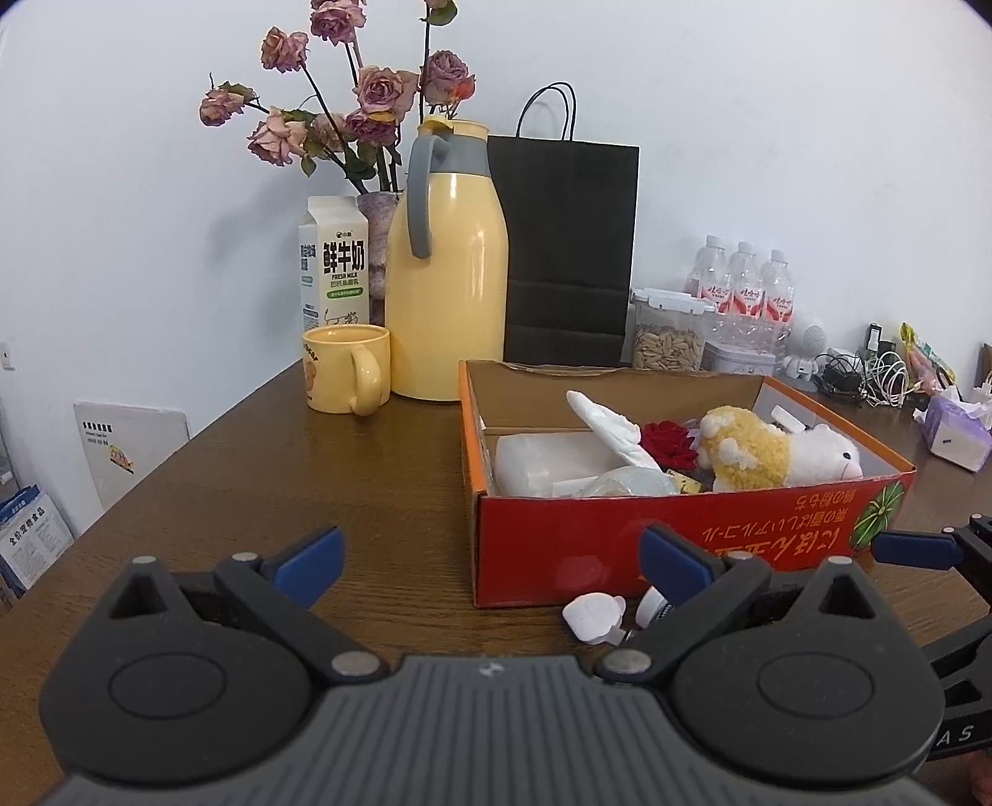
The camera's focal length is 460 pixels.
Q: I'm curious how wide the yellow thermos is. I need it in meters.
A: 0.132 meters
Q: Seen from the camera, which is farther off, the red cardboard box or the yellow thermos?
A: The yellow thermos
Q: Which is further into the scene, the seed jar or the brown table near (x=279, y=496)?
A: The seed jar
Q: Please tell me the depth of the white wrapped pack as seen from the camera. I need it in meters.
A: 0.289 meters
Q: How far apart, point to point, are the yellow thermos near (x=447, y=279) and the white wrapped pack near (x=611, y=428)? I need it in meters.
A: 0.255 meters
